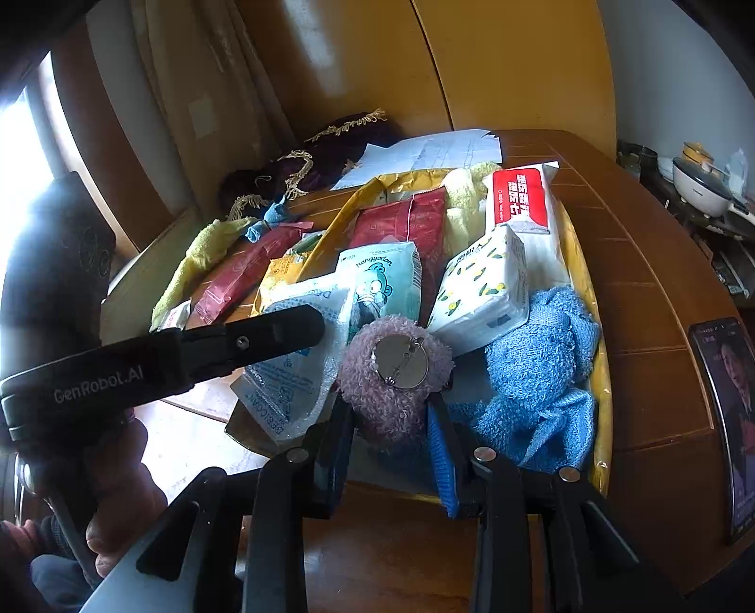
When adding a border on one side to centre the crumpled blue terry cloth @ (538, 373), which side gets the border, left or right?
right

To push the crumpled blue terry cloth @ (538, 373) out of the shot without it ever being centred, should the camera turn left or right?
left

